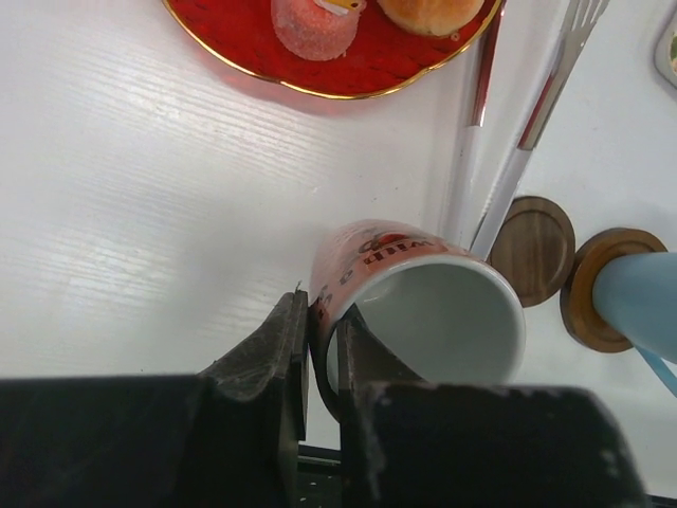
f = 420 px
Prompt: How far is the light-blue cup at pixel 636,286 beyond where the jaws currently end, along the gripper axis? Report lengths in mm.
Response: 97

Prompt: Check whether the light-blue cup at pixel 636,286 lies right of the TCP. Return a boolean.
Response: true

